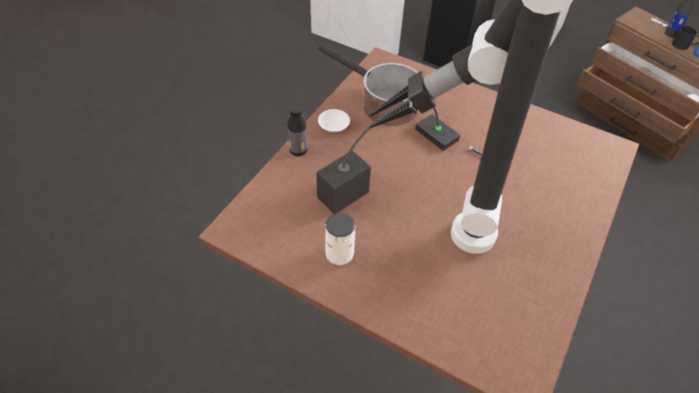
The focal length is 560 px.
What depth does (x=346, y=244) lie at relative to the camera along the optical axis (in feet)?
4.07

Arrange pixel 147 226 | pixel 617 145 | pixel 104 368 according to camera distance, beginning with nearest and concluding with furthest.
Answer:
pixel 617 145, pixel 104 368, pixel 147 226

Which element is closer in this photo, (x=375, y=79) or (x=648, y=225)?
(x=375, y=79)

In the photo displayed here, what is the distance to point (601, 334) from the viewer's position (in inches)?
87.28

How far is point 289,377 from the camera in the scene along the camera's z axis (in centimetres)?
207.3

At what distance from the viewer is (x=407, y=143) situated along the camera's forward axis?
1566 millimetres

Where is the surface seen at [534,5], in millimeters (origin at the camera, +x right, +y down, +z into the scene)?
(281, -289, 841)

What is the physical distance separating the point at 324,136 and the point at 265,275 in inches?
18.53

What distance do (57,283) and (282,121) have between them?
1312 millimetres

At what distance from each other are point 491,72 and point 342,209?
54.4 centimetres

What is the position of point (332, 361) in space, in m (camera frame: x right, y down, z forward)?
(-0.064, 0.629, 2.117)

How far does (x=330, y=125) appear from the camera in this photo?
159.9cm

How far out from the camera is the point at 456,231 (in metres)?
1.33

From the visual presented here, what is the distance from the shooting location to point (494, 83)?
3.395 ft

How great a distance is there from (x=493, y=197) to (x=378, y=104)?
496 millimetres

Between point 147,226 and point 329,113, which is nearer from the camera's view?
point 329,113

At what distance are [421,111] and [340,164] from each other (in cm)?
31.6

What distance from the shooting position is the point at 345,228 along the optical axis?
122.3 cm

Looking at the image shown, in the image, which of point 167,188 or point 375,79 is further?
point 167,188

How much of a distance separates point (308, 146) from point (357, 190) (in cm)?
23.7

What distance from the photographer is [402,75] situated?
5.453 feet

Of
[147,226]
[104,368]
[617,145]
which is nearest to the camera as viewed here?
[617,145]

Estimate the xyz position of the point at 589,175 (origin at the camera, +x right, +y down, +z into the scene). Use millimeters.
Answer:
(652, -56, 1507)
